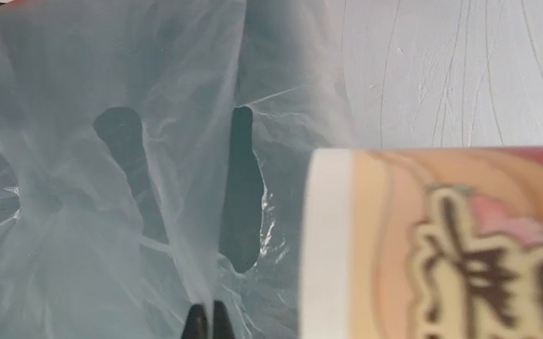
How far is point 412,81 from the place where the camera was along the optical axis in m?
0.650

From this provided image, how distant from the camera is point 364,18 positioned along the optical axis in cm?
66.2

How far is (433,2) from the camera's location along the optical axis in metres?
0.603

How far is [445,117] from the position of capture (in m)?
0.639

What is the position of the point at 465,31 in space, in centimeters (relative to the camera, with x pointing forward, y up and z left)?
(59.3, 21.0, -30.0)

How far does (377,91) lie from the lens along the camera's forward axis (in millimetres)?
686

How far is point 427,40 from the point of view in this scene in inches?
24.54

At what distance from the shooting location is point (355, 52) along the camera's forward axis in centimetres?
68.7

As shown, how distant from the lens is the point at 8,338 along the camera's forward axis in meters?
0.243

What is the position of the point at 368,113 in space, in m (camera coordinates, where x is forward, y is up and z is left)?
(0.705, 0.107, -0.180)

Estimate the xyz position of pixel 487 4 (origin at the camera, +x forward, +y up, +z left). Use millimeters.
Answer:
(571, 239, -321)

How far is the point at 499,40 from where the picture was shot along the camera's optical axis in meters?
0.576
